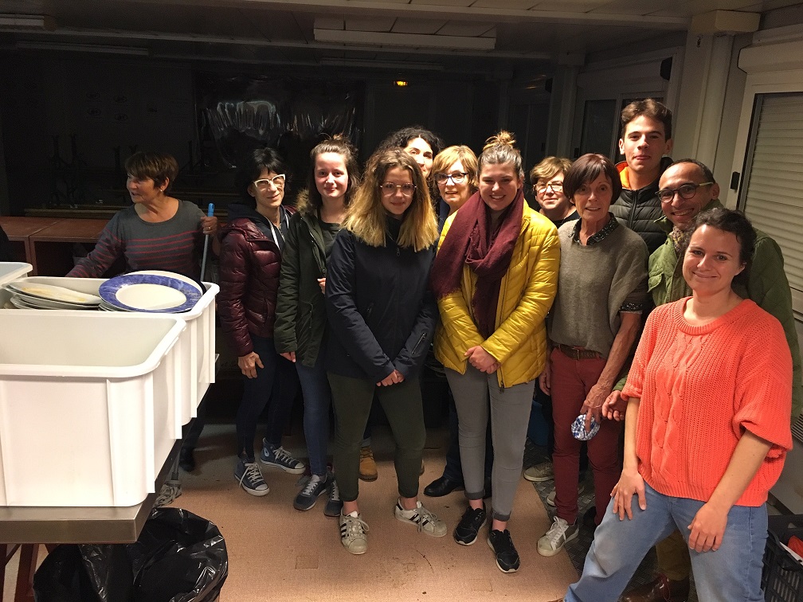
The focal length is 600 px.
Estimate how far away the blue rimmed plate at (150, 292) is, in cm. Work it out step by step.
Edges: (98, 290), (202, 296)
Real span: about 25.6 cm
Span in pixels = sqrt((202 - 98)^2 + (296 - 290)^2) = 104 px
Distance from the camera = focal length * real span / span in pixels = 600 * 25.6 / 104 = 147.7 cm
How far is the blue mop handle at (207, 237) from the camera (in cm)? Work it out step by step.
Edges: (212, 202), (202, 282)
Real span: about 30.9 cm
Span in pixels = sqrt((212 - 202)^2 + (282 - 202)^2) = 81 px
Distance from the camera = focal length * real span / span in pixels = 600 * 30.9 / 81 = 228.9 cm
